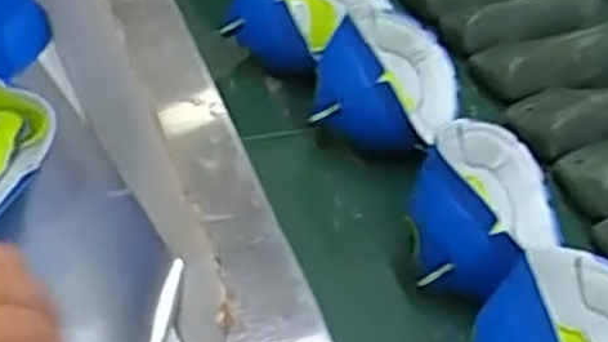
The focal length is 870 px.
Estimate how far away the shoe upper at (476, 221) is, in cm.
72.3
